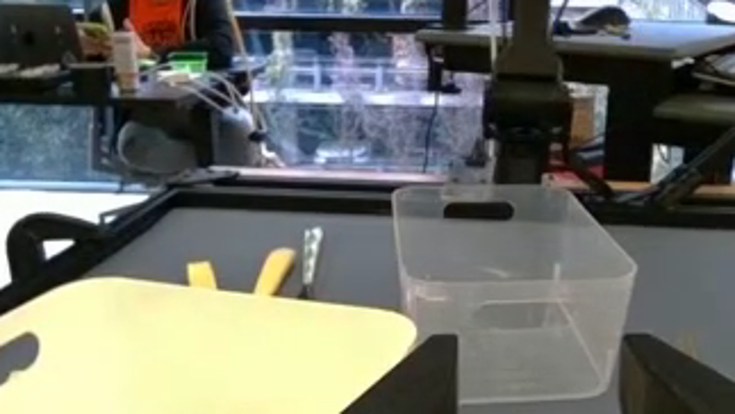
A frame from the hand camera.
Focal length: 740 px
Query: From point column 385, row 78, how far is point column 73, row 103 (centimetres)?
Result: around 172.7 centimetres
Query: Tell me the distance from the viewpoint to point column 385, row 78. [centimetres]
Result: around 355.3 centimetres
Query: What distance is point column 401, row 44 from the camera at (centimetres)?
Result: around 350.2 centimetres
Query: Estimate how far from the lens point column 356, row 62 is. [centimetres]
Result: around 354.7 centimetres
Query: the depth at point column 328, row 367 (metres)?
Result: around 0.376 metres
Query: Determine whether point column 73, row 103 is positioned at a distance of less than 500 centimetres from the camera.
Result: yes
